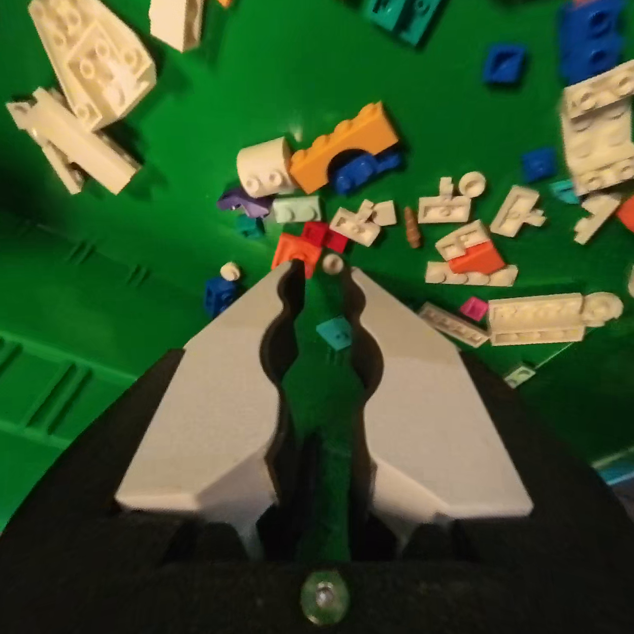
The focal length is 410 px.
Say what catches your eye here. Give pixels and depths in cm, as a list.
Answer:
- orange arch brick [342, 147]: 11.9 cm
- tiny white round stud [331, 261]: 15.8 cm

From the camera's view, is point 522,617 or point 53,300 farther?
point 53,300

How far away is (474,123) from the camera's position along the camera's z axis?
0.388 feet

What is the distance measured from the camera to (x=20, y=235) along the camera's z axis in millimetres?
161

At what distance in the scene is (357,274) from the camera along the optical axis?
125 millimetres

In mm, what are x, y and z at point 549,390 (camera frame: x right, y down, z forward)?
(101, 32, 176)

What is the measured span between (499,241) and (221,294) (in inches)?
4.23

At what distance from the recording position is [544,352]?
179mm

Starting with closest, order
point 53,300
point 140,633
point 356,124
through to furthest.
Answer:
point 140,633, point 356,124, point 53,300

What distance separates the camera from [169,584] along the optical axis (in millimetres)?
51

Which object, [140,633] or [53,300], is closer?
[140,633]

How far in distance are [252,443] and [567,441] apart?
14.4 centimetres

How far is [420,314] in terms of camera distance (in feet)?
0.550

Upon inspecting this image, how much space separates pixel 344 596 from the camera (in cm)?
5.1

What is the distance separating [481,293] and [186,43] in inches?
5.12

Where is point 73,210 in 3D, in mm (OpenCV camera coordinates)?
(-94, -41, 159)

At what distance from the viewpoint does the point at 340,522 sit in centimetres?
14.8

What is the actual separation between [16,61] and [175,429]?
127mm
